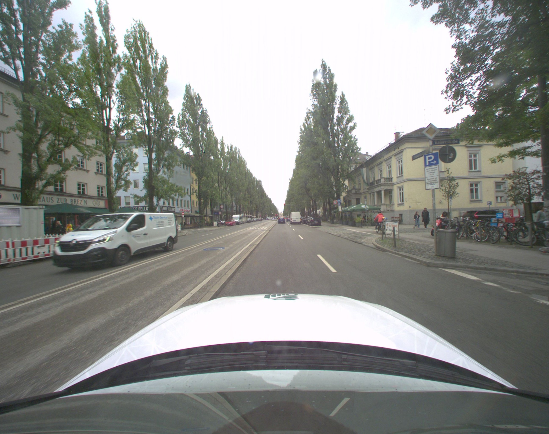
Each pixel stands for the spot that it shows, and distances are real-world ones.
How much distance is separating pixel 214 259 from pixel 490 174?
114 ft

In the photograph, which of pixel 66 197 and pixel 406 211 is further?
pixel 406 211

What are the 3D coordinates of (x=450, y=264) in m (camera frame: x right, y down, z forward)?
(4.92, 1.38, 5.87)

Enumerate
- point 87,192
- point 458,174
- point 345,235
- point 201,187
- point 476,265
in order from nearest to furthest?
1. point 476,265
2. point 345,235
3. point 87,192
4. point 458,174
5. point 201,187

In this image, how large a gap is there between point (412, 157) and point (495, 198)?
28377mm

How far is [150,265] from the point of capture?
6.49 m

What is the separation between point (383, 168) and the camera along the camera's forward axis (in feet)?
106

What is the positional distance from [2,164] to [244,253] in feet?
76.1

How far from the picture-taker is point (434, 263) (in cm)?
605

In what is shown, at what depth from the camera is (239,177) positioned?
69.9 meters

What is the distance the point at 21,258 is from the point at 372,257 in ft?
47.2

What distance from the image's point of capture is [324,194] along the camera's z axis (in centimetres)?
3710

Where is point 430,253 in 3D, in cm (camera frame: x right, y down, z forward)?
(524, 129, 705)

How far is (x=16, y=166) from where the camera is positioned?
17.5 metres

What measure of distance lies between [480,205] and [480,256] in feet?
87.6

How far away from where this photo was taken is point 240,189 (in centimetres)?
6942

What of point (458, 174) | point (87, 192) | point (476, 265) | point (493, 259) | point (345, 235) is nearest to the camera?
point (476, 265)

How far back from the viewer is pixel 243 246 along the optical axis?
10.2m

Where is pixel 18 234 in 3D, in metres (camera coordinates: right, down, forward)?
(-11.15, 0.80, 8.83)

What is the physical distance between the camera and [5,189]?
16.7 metres

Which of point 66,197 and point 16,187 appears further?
point 66,197

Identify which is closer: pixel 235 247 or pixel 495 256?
pixel 495 256

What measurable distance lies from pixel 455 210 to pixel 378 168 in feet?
40.0
